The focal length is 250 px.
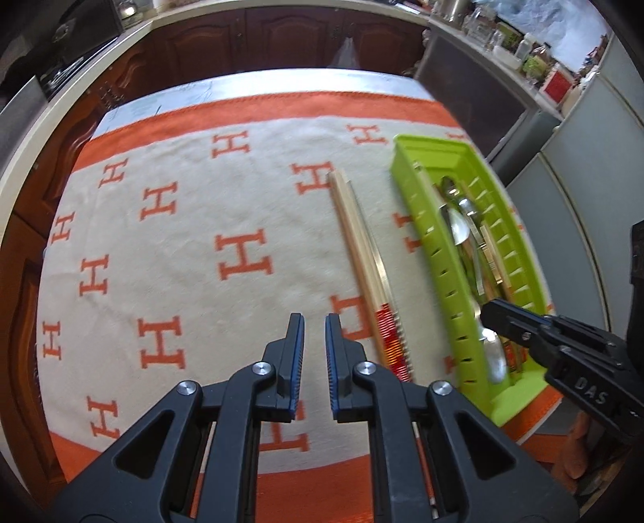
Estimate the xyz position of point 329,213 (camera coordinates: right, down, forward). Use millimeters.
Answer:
(13, -38, 238)

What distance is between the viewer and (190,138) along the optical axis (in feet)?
0.883

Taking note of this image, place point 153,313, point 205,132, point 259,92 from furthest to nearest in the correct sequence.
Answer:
1. point 259,92
2. point 205,132
3. point 153,313

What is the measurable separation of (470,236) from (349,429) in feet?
0.738

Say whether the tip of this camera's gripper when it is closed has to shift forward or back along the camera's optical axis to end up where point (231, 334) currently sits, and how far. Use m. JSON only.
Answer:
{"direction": "forward", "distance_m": 0.053}

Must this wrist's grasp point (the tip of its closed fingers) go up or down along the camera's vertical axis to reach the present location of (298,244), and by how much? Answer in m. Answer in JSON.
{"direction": "up", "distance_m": 0.042}

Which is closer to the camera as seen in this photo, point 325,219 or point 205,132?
point 325,219

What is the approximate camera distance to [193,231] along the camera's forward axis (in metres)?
0.217

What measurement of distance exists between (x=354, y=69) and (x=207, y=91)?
765 mm

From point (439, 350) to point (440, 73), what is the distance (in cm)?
100.7

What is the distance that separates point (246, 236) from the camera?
0.220 metres

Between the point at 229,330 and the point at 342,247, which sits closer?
the point at 229,330

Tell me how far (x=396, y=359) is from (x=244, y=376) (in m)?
0.148

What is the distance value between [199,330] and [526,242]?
0.411 m

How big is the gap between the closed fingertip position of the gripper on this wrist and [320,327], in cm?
6.7

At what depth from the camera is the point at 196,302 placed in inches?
7.49

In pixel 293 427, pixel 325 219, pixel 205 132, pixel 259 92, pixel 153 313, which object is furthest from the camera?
pixel 259 92

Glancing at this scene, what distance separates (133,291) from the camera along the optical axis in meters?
0.185

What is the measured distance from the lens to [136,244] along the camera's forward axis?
8.04 inches

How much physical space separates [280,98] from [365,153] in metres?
0.161

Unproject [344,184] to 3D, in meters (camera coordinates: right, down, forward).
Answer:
(0.030, -0.071, 0.249)

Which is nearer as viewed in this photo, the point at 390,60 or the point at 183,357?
the point at 183,357

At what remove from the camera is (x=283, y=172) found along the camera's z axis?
255 mm

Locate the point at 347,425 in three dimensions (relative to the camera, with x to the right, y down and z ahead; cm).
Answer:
(2.5, 13.6, 16.0)

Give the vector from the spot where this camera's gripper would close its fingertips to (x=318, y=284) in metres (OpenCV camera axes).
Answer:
(0.003, -0.008, 0.078)

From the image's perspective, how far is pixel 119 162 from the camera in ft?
0.810

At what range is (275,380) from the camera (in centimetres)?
7.4
